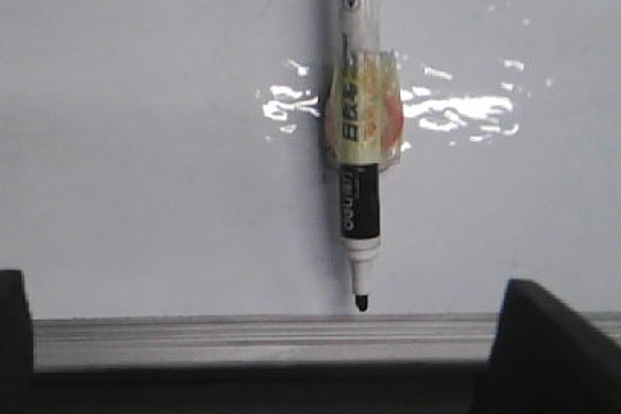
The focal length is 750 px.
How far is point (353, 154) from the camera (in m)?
0.27
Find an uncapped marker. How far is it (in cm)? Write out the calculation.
Pixel: (356, 145)
Edges: (340, 125), (383, 125)
Size in pixels = 383 - 340 = 43 px
True size ~ 1.5 cm
Distance = focal length * true size / size in pixels = 750 * 1.5 / 43 = 26.2 cm
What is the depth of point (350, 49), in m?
0.26
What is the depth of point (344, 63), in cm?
26.4
